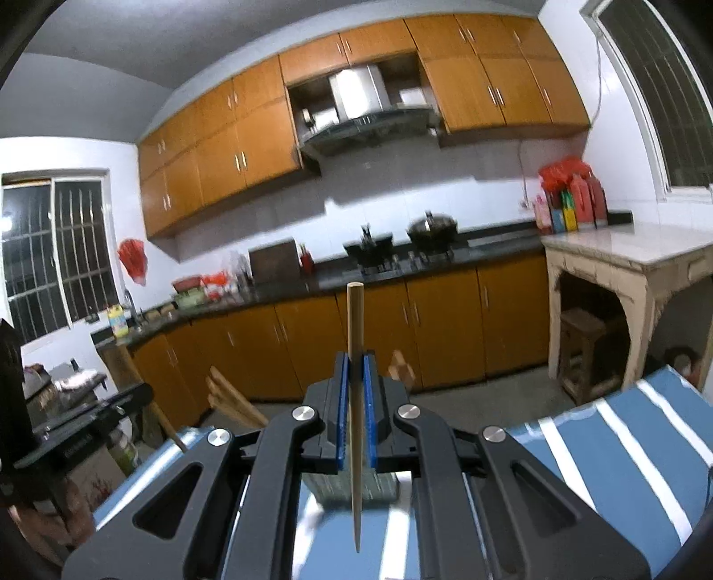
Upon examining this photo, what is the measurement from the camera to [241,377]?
1.794m

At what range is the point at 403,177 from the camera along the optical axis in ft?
6.011

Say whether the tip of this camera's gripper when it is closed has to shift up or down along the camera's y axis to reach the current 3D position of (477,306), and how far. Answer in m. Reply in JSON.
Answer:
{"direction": "down", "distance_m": 0.052}

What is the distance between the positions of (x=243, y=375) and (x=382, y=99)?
2.088 meters

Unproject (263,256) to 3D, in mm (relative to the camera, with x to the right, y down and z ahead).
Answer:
(-746, -263, 2119)

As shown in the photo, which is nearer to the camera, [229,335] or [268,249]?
[229,335]

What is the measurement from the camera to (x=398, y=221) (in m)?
1.905

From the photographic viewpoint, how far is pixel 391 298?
1.447m

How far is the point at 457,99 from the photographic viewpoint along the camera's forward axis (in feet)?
4.252

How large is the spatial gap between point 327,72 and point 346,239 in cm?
123.3

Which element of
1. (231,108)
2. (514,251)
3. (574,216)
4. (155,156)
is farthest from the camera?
(155,156)

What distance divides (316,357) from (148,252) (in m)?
1.890

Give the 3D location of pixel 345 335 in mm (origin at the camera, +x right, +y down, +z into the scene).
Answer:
(-61, 258, 1545)

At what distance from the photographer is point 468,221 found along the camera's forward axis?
180.9cm

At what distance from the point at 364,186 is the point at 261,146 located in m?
0.785

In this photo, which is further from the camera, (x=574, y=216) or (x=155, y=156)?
(x=155, y=156)

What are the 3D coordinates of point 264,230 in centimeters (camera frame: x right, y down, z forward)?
(-74.3, -48.1, 212.2)

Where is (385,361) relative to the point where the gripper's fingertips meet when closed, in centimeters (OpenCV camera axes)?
(16.8, 37.4, 141.0)

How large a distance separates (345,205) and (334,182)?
0.198 m

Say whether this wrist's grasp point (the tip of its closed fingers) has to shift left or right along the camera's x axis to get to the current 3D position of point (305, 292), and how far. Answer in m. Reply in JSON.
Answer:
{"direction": "left", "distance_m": 0.289}

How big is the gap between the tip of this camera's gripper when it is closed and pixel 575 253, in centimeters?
119.2

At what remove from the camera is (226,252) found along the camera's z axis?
2.237 m

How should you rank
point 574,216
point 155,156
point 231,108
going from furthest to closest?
point 155,156, point 231,108, point 574,216

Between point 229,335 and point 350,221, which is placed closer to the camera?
point 229,335

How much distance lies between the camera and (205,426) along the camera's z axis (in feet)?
5.205

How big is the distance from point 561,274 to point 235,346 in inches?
79.22

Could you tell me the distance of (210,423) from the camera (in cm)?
163.2
